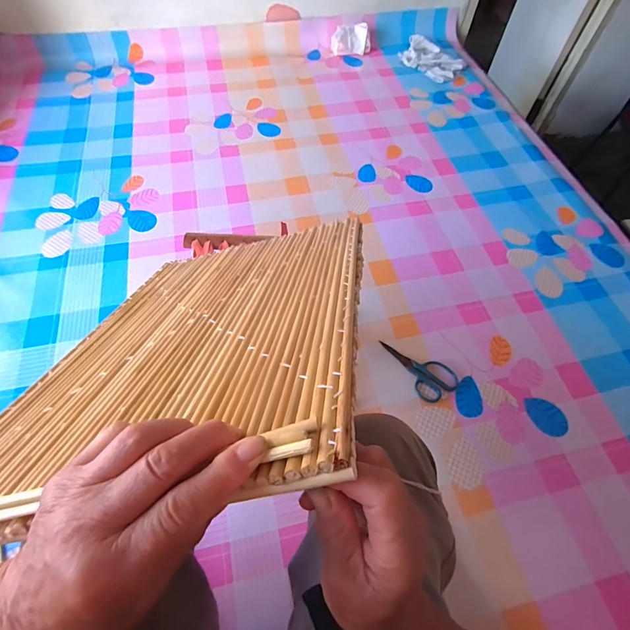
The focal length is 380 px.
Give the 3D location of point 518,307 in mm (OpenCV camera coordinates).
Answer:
(476, -18, 884)

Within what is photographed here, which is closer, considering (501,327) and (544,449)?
(544,449)

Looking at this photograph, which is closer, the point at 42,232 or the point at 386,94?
the point at 42,232

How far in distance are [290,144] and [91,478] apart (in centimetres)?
115.9

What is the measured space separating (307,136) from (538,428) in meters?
1.021

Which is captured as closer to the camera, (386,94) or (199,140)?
(199,140)

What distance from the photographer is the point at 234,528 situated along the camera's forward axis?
25.88 inches

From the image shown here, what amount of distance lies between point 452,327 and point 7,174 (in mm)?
1279

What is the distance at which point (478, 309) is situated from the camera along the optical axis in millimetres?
882

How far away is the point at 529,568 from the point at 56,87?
1.793 metres

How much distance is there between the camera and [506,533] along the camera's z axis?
0.661 metres

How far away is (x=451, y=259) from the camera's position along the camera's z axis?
3.137 ft

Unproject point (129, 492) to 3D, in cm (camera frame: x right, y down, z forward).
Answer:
(-8.2, 7.8, 16.6)

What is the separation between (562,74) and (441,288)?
61.07 inches

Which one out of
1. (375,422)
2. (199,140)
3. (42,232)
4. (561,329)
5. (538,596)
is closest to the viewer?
(375,422)

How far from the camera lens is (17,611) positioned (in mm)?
166

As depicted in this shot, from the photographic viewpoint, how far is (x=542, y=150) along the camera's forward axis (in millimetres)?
1145

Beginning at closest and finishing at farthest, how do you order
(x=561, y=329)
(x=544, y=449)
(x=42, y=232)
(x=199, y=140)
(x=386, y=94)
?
(x=544, y=449) → (x=561, y=329) → (x=42, y=232) → (x=199, y=140) → (x=386, y=94)

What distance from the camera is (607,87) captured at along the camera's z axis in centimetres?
171.1

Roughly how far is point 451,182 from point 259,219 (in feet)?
1.841

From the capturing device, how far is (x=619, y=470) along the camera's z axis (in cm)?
69.8

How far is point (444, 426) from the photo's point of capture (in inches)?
29.29

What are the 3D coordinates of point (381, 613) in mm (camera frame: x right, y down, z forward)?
(34, 154, 194)
